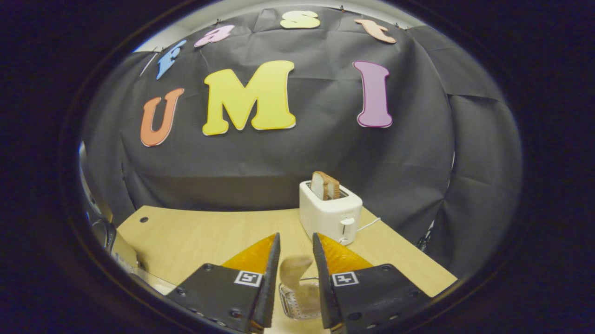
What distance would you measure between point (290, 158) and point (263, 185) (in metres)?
0.147

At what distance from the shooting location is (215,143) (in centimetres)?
48.4

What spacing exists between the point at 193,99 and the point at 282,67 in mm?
382

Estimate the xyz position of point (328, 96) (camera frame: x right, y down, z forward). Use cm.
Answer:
(10.8, -30.8, 41.6)

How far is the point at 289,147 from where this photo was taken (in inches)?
19.16

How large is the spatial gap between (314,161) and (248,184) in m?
0.252

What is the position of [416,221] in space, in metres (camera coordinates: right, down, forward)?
(0.559, 0.212, 0.517)

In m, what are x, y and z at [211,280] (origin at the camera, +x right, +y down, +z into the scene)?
(-0.044, 0.061, 0.055)

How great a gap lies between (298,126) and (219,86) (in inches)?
14.22

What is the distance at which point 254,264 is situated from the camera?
8.6 centimetres

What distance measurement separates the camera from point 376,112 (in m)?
0.417

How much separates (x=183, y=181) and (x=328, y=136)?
602 millimetres

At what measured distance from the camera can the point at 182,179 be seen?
51.6 cm

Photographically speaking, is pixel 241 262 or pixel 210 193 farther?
pixel 210 193

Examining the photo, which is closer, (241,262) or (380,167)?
(241,262)

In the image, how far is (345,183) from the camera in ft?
1.842

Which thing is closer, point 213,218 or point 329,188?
point 329,188

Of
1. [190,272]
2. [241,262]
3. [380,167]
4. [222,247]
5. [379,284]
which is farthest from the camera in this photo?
[380,167]

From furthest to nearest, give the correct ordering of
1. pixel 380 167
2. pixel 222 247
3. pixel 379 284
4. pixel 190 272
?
pixel 380 167, pixel 222 247, pixel 190 272, pixel 379 284

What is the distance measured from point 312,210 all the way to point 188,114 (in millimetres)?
619

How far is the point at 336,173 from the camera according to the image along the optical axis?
535 millimetres

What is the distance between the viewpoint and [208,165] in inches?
19.82

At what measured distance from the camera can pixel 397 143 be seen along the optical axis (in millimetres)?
475
